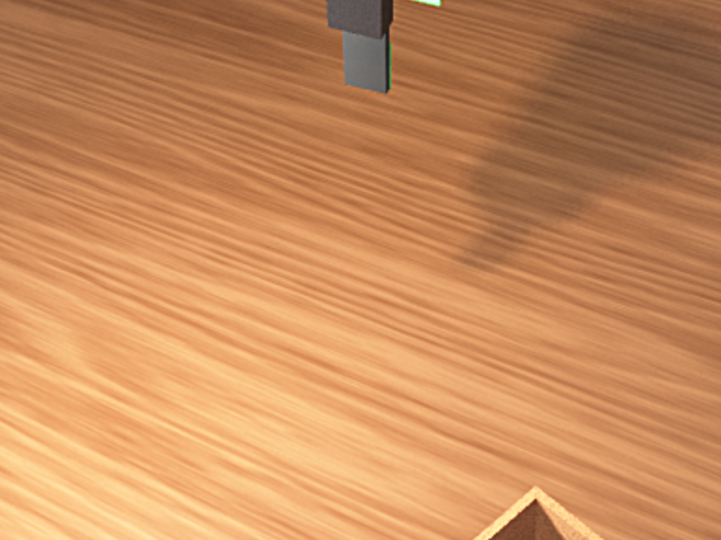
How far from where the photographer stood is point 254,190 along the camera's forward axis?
2.832ft

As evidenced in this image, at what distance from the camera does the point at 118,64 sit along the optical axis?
39.67 inches

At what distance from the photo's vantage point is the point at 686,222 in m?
0.793

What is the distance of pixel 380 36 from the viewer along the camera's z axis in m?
0.514

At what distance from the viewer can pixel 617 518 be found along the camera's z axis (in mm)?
624

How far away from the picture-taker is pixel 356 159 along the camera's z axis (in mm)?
881

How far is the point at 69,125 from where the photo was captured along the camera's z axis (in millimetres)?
945
